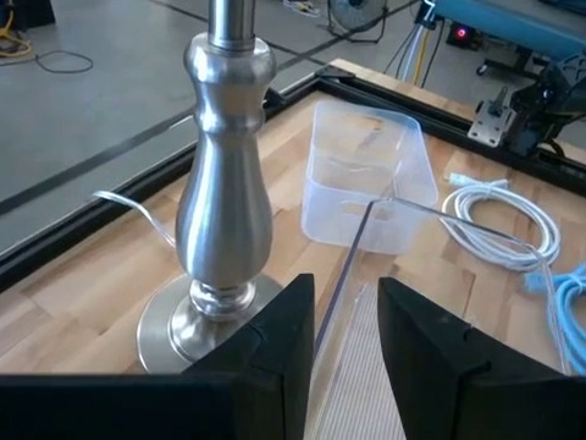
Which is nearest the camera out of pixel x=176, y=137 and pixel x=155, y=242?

pixel x=155, y=242

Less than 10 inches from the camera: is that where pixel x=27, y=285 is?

no

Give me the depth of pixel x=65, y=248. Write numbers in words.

fifteen inches

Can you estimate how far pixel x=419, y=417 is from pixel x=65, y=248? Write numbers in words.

sixteen inches

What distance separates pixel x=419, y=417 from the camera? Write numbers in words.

three inches

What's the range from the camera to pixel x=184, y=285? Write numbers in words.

thirteen inches

